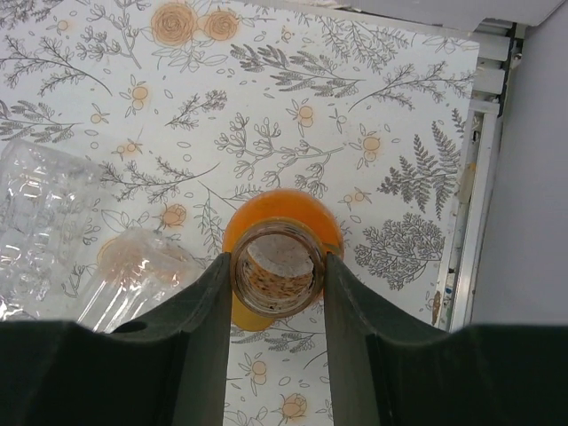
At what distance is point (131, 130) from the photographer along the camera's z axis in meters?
0.28

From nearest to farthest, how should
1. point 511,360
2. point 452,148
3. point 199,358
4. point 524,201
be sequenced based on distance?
point 511,360
point 199,358
point 524,201
point 452,148

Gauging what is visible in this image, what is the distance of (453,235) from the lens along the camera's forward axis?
0.27m

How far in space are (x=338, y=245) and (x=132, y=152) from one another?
20.1 cm

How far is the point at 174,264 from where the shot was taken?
0.27 m

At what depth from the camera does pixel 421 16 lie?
294 millimetres

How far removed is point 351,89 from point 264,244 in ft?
0.61

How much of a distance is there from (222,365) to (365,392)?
4.8 cm

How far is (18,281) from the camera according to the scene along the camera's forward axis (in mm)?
278

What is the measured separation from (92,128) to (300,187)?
0.18 meters

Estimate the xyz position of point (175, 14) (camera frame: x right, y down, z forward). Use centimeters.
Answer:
(-9.3, -17.2, 29.3)

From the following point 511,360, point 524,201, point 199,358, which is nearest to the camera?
point 511,360

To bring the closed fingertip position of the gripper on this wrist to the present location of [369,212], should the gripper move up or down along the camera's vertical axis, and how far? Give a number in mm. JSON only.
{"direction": "up", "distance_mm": 23}

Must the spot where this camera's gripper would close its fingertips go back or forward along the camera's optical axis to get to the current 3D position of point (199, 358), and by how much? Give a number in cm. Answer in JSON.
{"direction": "back", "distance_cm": 7.7}

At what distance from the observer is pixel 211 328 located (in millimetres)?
87

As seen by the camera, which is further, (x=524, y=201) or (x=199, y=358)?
(x=524, y=201)

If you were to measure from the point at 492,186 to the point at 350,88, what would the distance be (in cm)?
14.2

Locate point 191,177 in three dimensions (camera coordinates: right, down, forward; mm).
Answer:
(-75, -31, 280)

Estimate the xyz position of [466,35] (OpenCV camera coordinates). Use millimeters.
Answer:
(154, -154, 292)

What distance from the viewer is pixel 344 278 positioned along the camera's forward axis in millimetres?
112

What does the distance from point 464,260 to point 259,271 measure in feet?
0.67

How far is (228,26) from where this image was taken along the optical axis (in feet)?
0.95

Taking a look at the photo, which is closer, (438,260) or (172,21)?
(438,260)

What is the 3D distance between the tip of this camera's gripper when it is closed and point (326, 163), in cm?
14.5

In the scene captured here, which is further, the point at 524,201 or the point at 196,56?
the point at 196,56

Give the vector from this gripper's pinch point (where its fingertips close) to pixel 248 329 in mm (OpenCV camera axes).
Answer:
(-26, 65, 112)

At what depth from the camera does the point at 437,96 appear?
0.911 feet
